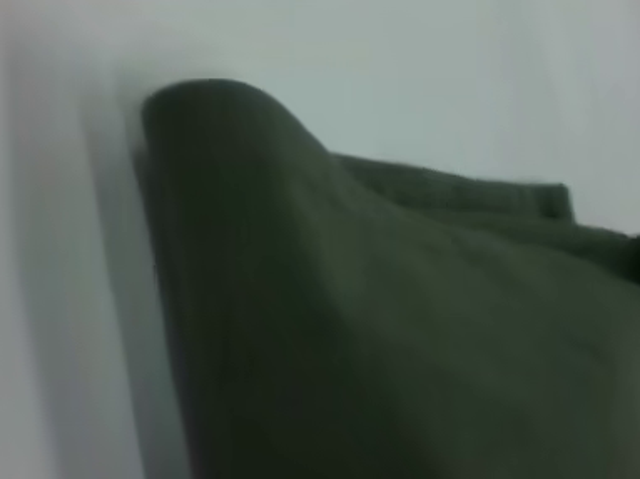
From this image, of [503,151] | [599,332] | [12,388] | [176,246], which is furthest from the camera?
[503,151]

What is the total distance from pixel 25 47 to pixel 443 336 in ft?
0.36

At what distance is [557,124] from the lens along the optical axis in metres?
0.44

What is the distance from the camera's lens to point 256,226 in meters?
0.21

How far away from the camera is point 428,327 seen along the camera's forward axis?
0.734 feet

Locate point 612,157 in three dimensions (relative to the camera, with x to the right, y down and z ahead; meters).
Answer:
(0.134, -0.037, 0.483)

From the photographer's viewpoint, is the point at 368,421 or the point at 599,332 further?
the point at 599,332

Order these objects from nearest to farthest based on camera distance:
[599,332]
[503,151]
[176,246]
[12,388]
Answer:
[12,388], [176,246], [599,332], [503,151]

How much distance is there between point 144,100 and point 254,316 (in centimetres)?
5.7

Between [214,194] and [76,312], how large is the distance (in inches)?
1.49

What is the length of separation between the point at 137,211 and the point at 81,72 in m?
0.03

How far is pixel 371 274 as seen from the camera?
22.5 cm

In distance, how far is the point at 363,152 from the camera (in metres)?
0.31

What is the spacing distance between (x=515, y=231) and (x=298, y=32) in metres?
0.09

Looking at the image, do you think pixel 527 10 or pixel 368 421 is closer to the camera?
pixel 368 421

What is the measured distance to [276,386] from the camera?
203 millimetres

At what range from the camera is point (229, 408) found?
206 millimetres

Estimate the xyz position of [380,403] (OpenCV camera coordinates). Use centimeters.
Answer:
(1.2, 3.2, 20.0)

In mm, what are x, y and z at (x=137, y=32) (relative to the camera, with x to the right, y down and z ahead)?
(-43, -49, 241)

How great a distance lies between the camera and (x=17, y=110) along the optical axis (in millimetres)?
205

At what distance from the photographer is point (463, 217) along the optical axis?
31.8 centimetres

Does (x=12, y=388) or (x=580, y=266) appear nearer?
(x=12, y=388)

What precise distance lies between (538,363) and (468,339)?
0.02 meters
